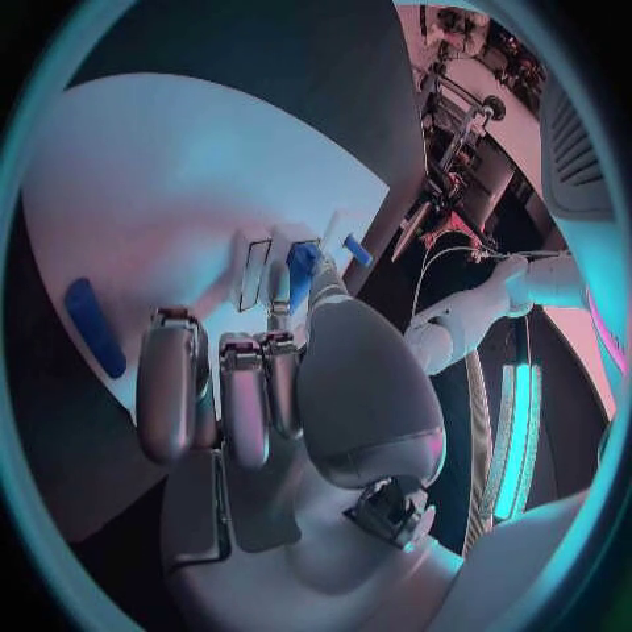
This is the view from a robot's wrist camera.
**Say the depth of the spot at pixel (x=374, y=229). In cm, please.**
About 34.8 centimetres

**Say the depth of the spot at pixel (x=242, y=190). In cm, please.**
About 8.7 centimetres

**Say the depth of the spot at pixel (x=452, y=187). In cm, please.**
About 40.4 centimetres

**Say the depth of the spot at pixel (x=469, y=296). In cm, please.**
About 29.3 centimetres

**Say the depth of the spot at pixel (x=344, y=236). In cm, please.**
About 22.6 centimetres

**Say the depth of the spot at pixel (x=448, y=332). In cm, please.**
About 28.2 centimetres

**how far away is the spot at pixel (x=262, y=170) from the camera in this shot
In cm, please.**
About 8.8 centimetres

